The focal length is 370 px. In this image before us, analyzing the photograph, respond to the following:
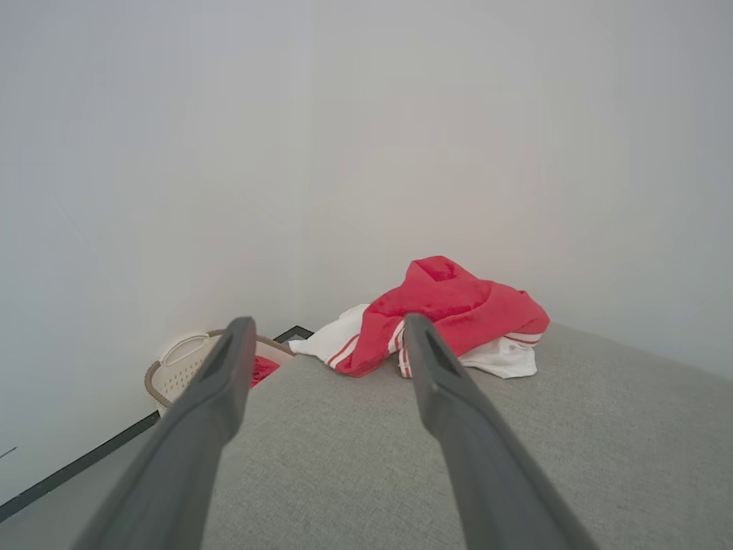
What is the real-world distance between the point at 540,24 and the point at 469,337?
52.0cm

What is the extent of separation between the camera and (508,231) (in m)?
0.713

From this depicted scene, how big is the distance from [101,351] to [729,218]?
0.991m

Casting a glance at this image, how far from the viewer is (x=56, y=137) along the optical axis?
45.4 centimetres

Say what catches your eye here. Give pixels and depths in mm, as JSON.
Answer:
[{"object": "garment", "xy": [451, 309], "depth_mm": 394}]

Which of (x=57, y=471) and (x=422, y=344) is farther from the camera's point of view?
(x=57, y=471)

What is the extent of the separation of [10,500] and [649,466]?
32.60 inches

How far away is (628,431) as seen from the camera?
0.328 m

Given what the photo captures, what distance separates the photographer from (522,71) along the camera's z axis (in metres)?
0.623

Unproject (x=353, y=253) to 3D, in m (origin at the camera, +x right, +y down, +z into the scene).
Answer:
(-0.032, -0.051, 0.890)

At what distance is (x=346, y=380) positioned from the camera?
0.374 metres

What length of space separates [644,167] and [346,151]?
0.525 metres

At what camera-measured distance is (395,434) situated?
0.314m

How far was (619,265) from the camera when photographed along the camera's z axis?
64.4 cm

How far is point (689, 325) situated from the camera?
622 millimetres

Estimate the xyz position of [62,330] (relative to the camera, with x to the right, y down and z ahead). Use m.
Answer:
(-0.462, 0.083, 0.519)

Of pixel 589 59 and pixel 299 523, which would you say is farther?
pixel 589 59

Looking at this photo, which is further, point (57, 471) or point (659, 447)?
point (57, 471)
